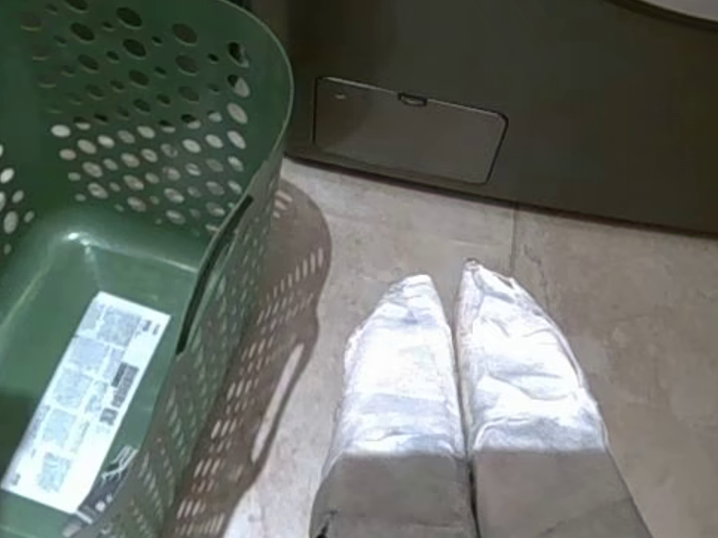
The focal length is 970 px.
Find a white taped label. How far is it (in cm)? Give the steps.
Position in the image: (58, 459)
Edge pixels: (40, 502), (128, 302)
Size in the image = √((128 − 40)² + (502 − 302)²) = 219 px
True size ≈ 19.0 cm
Distance = focal length × true size / size in the image = 970 × 19.0 / 219 = 84.2 cm
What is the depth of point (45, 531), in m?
0.793
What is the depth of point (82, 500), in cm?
80.4
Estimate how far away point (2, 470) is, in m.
0.808
